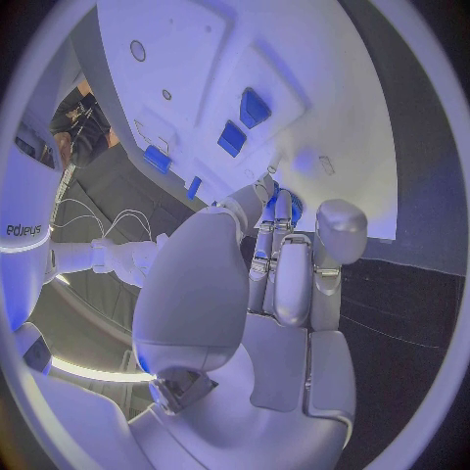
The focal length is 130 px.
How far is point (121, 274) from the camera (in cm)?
29.5
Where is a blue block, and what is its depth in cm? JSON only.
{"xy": [232, 139], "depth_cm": 11.1}
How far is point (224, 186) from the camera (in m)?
0.234
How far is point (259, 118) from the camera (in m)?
0.081
